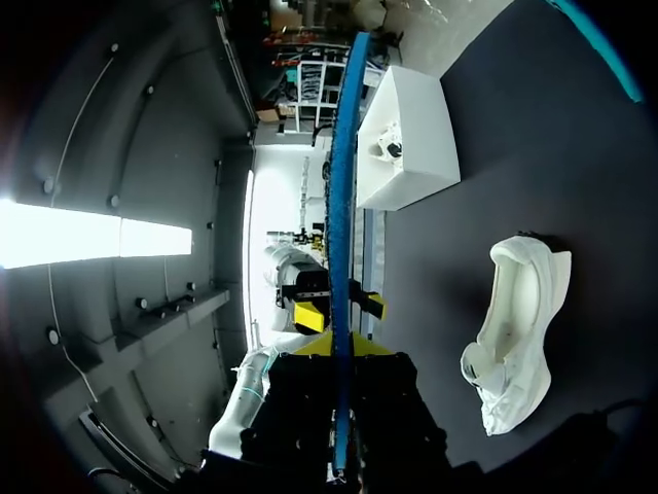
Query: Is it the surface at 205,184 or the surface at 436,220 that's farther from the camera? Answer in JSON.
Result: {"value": "surface at 205,184"}
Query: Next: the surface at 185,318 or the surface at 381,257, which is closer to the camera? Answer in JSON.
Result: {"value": "surface at 381,257"}
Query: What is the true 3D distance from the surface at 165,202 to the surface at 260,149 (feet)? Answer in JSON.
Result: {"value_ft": 9.2}
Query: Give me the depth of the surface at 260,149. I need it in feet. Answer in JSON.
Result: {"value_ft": 14.8}
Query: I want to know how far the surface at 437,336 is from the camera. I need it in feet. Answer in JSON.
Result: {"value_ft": 1.5}
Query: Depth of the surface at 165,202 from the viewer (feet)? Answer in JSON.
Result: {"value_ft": 8.0}
